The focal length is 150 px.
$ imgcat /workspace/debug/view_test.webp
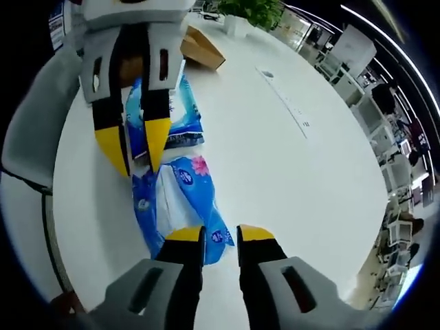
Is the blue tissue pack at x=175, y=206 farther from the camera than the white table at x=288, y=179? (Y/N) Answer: N
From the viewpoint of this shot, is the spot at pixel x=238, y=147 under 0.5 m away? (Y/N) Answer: Y
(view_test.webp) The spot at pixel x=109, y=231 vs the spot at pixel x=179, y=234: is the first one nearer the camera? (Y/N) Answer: N
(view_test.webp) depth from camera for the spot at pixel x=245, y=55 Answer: approx. 0.429 m
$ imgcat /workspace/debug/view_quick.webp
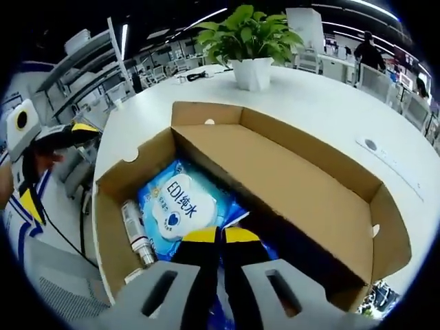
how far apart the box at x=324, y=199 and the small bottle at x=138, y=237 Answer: approx. 0.224 m
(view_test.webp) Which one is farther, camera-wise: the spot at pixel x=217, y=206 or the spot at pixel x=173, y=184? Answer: the spot at pixel x=217, y=206
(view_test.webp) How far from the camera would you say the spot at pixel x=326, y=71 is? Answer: approx. 1.893 m
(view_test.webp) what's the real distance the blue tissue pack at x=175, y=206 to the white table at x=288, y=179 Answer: approx. 0.200 m
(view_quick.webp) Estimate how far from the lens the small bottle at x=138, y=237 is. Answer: approx. 0.152 m
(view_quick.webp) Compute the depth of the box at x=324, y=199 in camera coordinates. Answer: approx. 0.113 m
